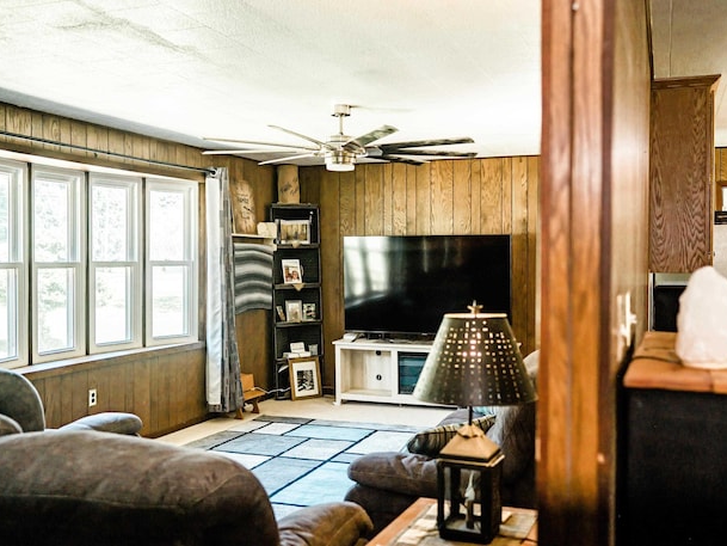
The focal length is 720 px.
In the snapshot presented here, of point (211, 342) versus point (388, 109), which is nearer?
point (388, 109)

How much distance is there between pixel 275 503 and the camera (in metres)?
4.13

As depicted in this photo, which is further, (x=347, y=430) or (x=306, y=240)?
(x=306, y=240)

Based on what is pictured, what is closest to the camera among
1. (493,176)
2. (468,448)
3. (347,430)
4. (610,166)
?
(610,166)

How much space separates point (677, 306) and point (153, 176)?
4043 millimetres

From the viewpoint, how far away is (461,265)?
6.85m

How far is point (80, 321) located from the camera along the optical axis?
528cm

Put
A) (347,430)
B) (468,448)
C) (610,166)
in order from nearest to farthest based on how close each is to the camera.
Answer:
1. (610,166)
2. (468,448)
3. (347,430)

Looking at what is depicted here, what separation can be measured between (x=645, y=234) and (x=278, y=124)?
3.39 meters

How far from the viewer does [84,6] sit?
2.86 metres

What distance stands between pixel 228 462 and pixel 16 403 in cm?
156

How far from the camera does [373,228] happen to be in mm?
7454

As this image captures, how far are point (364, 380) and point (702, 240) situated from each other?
14.6 ft

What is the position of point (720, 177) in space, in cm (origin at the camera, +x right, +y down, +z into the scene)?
(319, -85, 643)

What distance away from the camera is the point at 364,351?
7266mm

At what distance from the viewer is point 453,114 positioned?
5051 millimetres

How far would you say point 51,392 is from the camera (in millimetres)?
4820

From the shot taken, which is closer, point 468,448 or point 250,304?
point 468,448

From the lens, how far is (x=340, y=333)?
757 cm

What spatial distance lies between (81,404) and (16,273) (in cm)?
104

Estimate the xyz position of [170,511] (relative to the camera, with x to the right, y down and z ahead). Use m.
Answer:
(-0.41, 0.51, 1.53)

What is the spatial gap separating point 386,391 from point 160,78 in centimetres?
412

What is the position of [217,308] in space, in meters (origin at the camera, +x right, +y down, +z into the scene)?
(-1.28, 0.31, 6.28)
